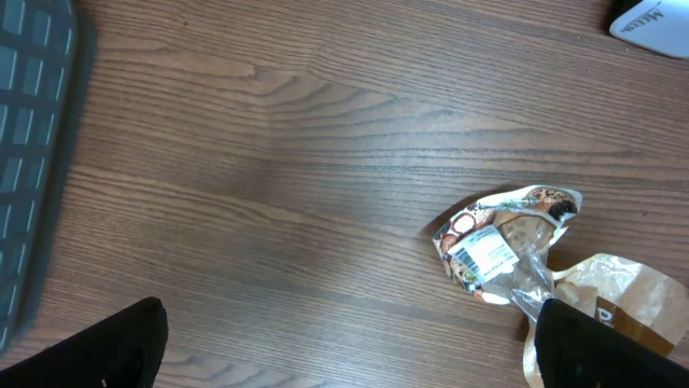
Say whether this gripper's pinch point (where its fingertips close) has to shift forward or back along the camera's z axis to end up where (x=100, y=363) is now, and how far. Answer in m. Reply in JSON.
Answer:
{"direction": "back", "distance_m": 0.024}

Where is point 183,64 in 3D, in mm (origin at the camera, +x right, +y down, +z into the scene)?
(-149, -120, 318)

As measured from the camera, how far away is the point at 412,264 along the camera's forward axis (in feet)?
1.105

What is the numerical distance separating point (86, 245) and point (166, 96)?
6.38 inches

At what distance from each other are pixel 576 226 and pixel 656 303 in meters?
0.085

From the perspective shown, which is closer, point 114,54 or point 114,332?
point 114,332

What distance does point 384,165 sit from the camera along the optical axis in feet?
1.078

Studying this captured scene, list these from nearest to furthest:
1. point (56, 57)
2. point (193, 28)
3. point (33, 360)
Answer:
point (33, 360)
point (56, 57)
point (193, 28)

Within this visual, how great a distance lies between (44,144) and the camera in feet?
0.907

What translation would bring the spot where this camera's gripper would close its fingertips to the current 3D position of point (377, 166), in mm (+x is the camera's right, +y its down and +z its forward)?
(30, -61, 233)

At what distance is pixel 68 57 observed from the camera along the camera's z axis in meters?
0.278

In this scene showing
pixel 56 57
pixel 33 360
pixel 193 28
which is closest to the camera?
pixel 33 360

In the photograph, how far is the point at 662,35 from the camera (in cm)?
29.2

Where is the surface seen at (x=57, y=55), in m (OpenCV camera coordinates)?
(-0.222, -0.108, 0.266)

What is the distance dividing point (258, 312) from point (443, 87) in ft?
0.905

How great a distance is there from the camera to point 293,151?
32.6 cm

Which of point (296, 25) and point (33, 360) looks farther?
point (296, 25)

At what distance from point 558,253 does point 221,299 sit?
330mm

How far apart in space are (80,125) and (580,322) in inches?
15.66

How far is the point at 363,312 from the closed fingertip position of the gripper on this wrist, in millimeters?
258

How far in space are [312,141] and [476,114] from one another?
15.5cm

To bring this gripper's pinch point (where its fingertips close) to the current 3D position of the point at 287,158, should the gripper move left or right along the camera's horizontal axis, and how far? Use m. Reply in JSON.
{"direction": "left", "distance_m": 0.053}

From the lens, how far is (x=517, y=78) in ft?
1.062

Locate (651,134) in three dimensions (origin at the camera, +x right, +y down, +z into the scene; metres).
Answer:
(0.291, -0.058, 0.330)

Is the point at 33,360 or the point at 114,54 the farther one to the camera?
the point at 114,54

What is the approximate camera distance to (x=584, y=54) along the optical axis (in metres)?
0.323

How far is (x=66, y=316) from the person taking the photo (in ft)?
1.107
